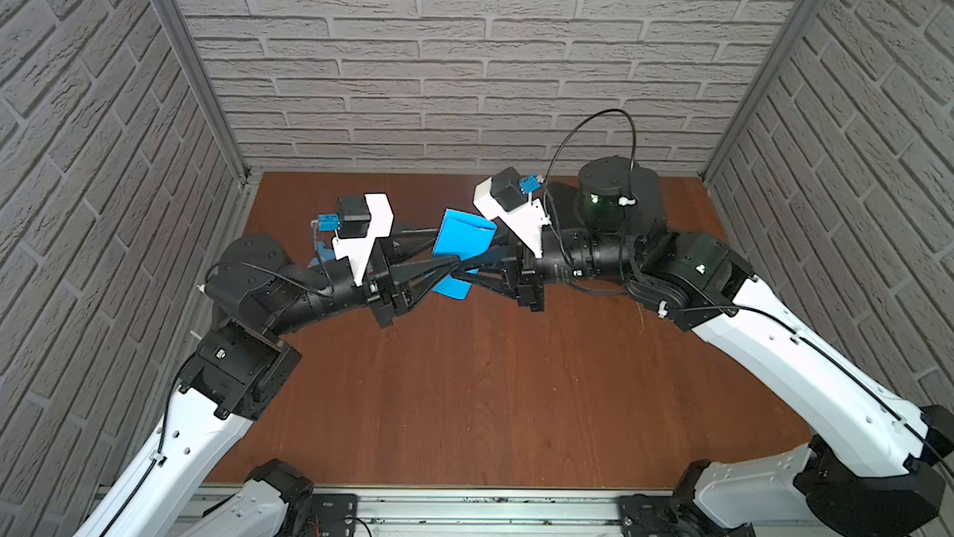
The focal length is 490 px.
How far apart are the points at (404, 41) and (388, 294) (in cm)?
67.7
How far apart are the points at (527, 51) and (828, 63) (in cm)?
54.1
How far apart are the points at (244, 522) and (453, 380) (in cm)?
40.9
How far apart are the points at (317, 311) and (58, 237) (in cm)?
46.1
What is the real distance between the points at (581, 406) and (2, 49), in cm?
98.0
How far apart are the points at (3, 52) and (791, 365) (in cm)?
90.5
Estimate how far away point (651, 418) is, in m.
0.865
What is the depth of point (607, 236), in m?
0.470
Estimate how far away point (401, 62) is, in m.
1.032
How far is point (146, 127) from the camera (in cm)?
88.6
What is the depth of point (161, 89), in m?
0.932
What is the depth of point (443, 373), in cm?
90.9
